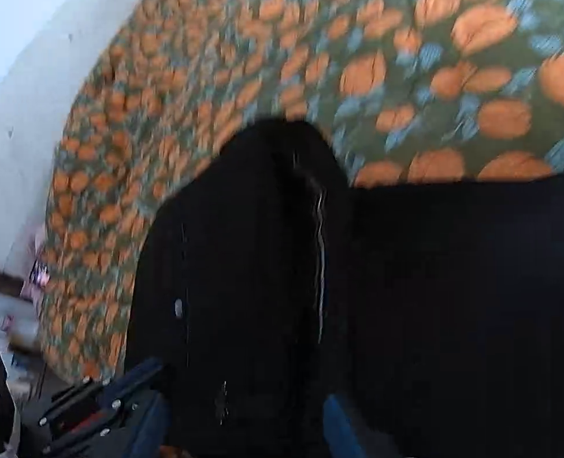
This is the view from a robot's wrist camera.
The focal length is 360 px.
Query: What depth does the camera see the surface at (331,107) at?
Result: 12.2 inches.
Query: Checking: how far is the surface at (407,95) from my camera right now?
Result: 9.7 inches.
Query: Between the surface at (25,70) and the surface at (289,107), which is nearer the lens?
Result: The surface at (289,107).
